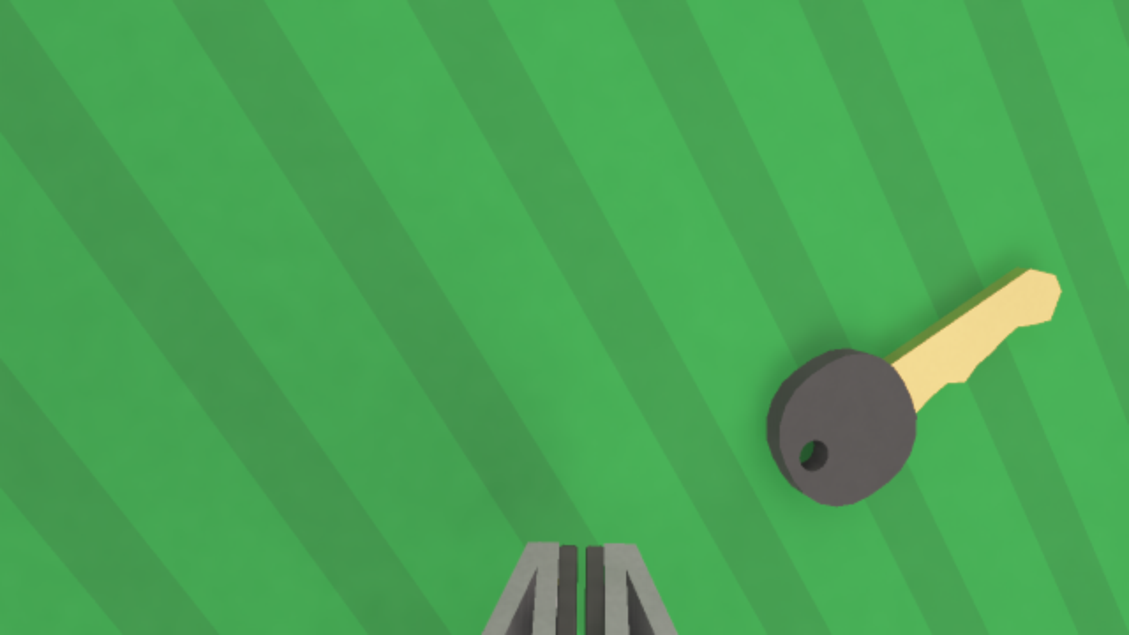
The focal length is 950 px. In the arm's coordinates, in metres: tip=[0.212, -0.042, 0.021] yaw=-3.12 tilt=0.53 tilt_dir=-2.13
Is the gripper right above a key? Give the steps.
Key: pixel (888, 392)
Spot straight below the gripper: (553, 535)
Gap right in the picture ≈ 0.042 m
Gap up in the picture ≈ 0.015 m
Picture right, in the arm's axes = (cos(yaw), sin(yaw)) = (cos(-3.12), sin(-3.12)) = (-1.000, -0.022)
Picture up, in the arm's axes = (-sin(yaw), cos(yaw)) = (0.022, -1.000)
Move = gap right × picture right + gap up × picture up = 0.042 × (-1.000, -0.022) + 0.015 × (0.022, -1.000) = (-0.042, -0.016) m
Target = tip + move = (0.212, -0.042) + (-0.042, -0.016) = (0.170, -0.058) m
Distance to move = √((-0.042)² + (-0.016)²) = 0.045 m
Lined up (within 0.02 m)? 0.045 ≥ 0.02, so no
